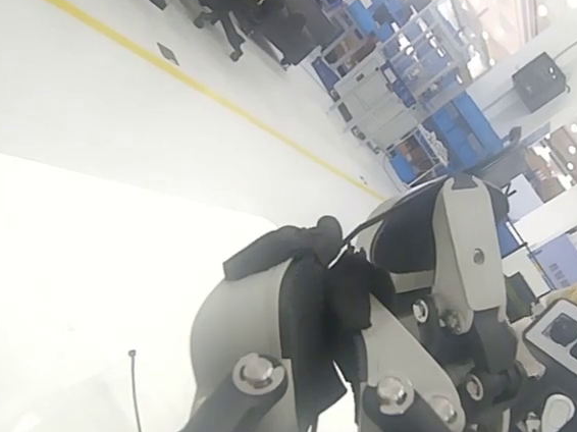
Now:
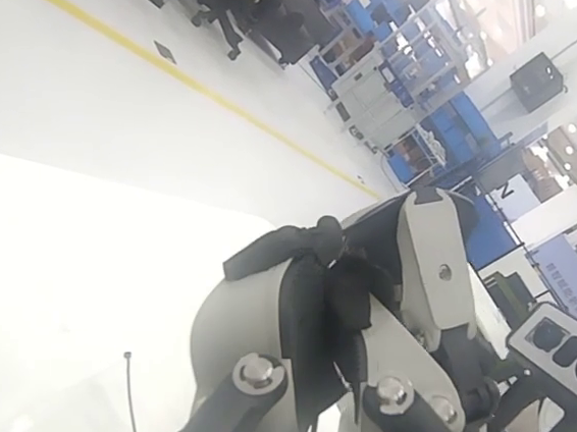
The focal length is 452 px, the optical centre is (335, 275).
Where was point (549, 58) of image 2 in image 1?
[552, 58]
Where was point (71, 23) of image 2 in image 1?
[75, 26]
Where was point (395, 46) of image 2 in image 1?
[396, 46]
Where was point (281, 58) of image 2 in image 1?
[283, 59]
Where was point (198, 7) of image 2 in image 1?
[200, 9]
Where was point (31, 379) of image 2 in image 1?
[37, 377]
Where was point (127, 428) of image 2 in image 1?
[132, 425]
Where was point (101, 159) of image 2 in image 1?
[104, 160]
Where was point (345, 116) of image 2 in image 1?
[347, 117]
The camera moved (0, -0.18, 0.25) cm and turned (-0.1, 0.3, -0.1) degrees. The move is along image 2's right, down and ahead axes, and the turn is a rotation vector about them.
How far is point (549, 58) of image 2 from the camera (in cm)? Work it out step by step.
Match in image 1: (552, 58)
Lens distortion: small
With the camera's turn undone = (552, 58) rotated by (0.1, -0.3, 0.1) degrees = (550, 58)
Disparity in x = 550 − 549 = 1 px, too small to triangulate
Depth ≈ 602.6 cm
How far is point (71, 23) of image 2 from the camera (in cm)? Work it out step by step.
Match in image 1: (75, 26)
Lens distortion: small
With the camera's turn undone = (75, 26) rotated by (0.1, -0.3, 0.1) degrees = (72, 24)
Disparity in x = 72 − 71 = 1 px, too small to triangulate
Depth ≈ 190.2 cm
